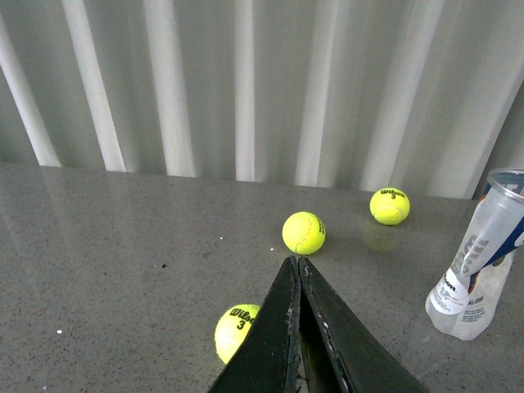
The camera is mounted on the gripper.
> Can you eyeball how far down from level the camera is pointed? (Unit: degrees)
30
